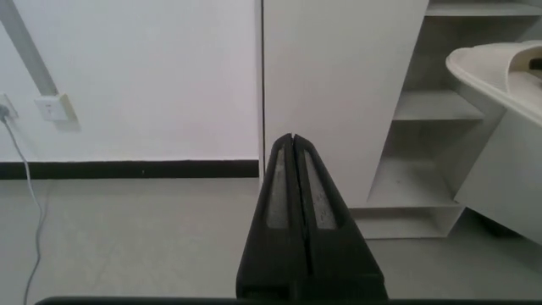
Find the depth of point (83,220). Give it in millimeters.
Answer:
Approx. 855 mm.
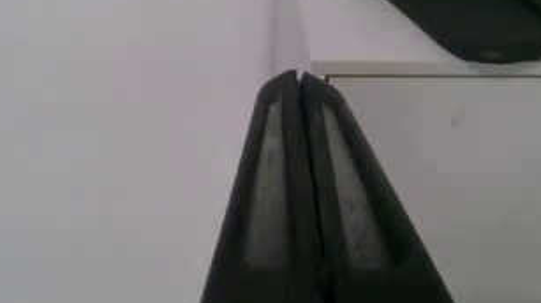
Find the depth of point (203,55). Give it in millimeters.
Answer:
Approx. 699 mm.
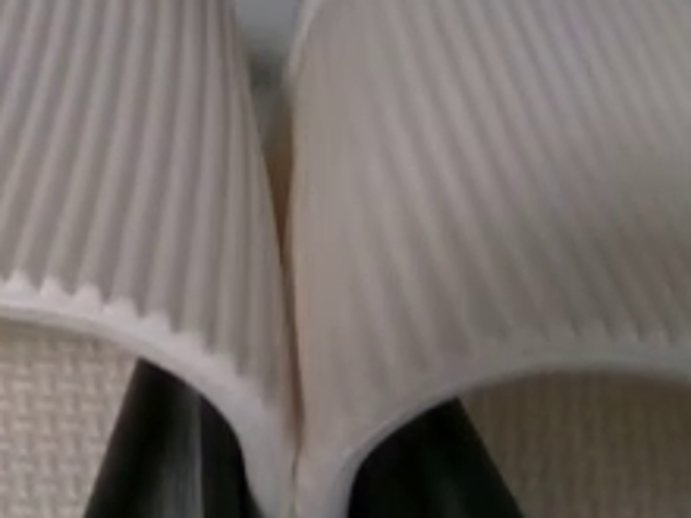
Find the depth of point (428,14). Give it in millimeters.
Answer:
Approx. 124 mm.
